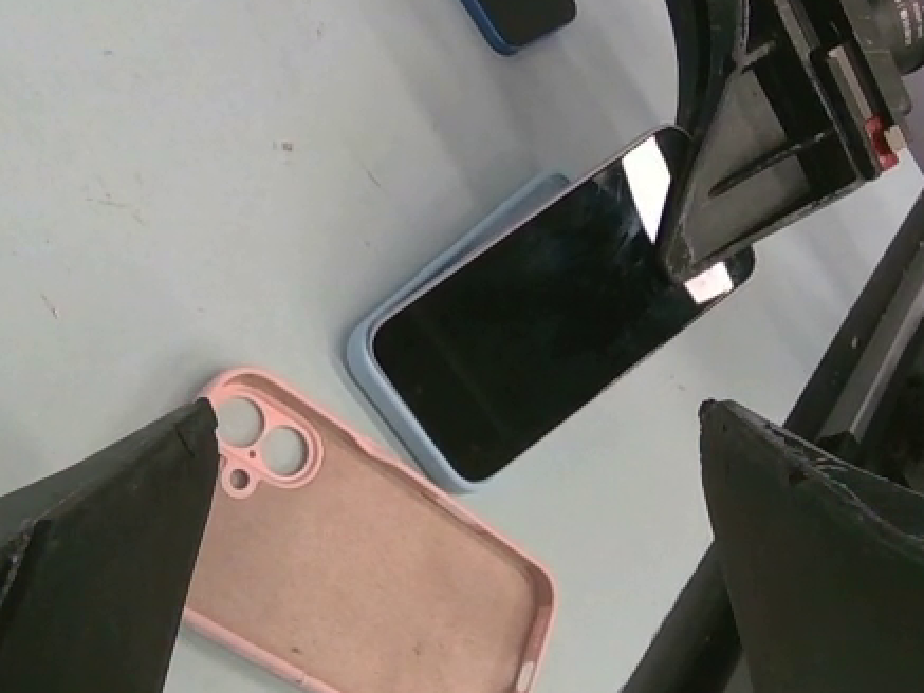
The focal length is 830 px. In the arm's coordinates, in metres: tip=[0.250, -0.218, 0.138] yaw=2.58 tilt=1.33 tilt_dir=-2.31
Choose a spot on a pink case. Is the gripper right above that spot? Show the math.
Pink case: at (341, 575)
Where the gripper would land: (206, 503)
Error right in the image ≈ 0.046 m
Error up in the image ≈ -0.018 m
Image right, in the arm's axes = (cos(yaw), sin(yaw)) = (cos(2.58), sin(2.58)) = (-0.846, 0.533)
Image up, in the arm's axes = (-sin(yaw), cos(yaw)) = (-0.533, -0.846)
Move = error right × image right + error up × image up = 0.046 × (-0.846, 0.533) + (-0.018) × (-0.533, -0.846) = (-0.029, 0.040) m
Target = tip + move = (0.250, -0.218) + (-0.029, 0.040) = (0.221, -0.178) m
Length of the move = √((-0.029)² + 0.040²) = 0.049 m
Lined up (within 0.02 m)? 0.049 ≥ 0.02, so no
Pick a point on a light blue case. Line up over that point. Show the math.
Light blue case: at (426, 451)
Where the gripper would land: (206, 503)
Error right in the image ≈ 0.076 m
Error up in the image ≈ 0.025 m
Image right, in the arm's axes = (cos(yaw), sin(yaw)) = (cos(2.58), sin(2.58)) = (-0.846, 0.533)
Image up, in the arm's axes = (-sin(yaw), cos(yaw)) = (-0.533, -0.846)
Move = error right × image right + error up × image up = 0.076 × (-0.846, 0.533) + 0.025 × (-0.533, -0.846) = (-0.078, 0.019) m
Target = tip + move = (0.250, -0.218) + (-0.078, 0.019) = (0.172, -0.199) m
Length of the move = √((-0.078)² + 0.019²) = 0.080 m
Already lined up (within 0.02 m)? 0.080 ≥ 0.02, so no
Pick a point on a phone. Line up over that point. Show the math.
Phone: at (525, 332)
Where the gripper would land: (206, 503)
Error right in the image ≈ 0.102 m
Error up in the image ≈ 0.069 m
Image right, in the arm's axes = (cos(yaw), sin(yaw)) = (cos(2.58), sin(2.58)) = (-0.846, 0.533)
Image up, in the arm's axes = (-sin(yaw), cos(yaw)) = (-0.533, -0.846)
Move = error right × image right + error up × image up = 0.102 × (-0.846, 0.533) + 0.069 × (-0.533, -0.846) = (-0.123, -0.004) m
Target = tip + move = (0.250, -0.218) + (-0.123, -0.004) = (0.127, -0.222) m
Length of the move = √((-0.123)² + (-0.004)²) = 0.123 m
Already lined up (within 0.02 m)? 0.123 ≥ 0.02, so no
